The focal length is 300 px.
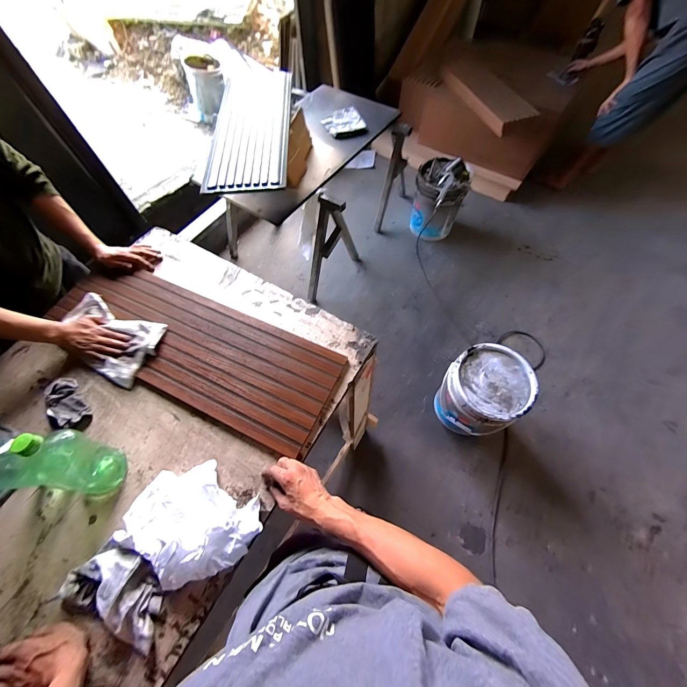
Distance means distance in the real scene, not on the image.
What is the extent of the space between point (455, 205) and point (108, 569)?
1.998 meters

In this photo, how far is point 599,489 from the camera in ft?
4.456

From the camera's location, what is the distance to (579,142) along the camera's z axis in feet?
6.250

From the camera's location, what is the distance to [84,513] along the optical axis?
576 millimetres

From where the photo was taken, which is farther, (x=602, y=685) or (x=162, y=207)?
(x=162, y=207)

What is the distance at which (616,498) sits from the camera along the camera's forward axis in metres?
1.352

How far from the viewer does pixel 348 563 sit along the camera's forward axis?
0.456 m

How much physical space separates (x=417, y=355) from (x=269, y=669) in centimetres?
146.3

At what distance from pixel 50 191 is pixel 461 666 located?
1168 millimetres

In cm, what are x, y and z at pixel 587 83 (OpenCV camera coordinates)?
(147.3, -156.7, 183.6)

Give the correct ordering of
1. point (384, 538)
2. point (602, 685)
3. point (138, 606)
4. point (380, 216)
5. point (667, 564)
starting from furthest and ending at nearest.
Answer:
point (380, 216) > point (667, 564) > point (602, 685) > point (138, 606) > point (384, 538)

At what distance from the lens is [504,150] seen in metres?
1.915

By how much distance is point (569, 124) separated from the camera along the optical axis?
192.3cm

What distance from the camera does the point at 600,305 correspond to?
187.7 centimetres

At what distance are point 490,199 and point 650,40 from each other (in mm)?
903

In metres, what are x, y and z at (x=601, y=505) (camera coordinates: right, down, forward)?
(1.100, 0.690, 1.297)

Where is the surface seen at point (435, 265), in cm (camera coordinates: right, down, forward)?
(56.7, -48.4, 188.3)

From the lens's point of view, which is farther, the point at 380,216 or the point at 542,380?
the point at 380,216

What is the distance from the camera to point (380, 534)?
0.450m

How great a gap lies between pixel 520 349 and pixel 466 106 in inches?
62.02

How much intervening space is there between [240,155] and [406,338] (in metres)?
1.114

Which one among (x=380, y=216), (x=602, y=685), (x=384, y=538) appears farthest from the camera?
(x=380, y=216)

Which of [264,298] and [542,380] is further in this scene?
[542,380]
